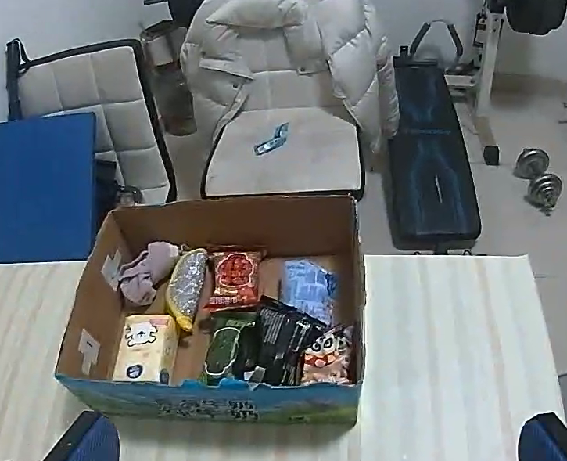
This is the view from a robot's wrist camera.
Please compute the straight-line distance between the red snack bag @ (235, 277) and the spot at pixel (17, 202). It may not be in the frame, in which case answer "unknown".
75.1cm

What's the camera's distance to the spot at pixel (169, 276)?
65.1cm

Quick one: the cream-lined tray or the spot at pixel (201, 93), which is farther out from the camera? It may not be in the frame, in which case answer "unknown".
unknown

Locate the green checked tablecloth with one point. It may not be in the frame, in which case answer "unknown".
unknown

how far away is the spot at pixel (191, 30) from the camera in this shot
129.1cm

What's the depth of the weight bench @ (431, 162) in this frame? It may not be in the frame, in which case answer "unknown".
155.9cm

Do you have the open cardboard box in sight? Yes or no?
yes

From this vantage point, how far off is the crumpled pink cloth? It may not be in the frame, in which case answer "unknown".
61.5cm

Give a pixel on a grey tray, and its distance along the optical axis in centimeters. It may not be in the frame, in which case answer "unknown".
unknown

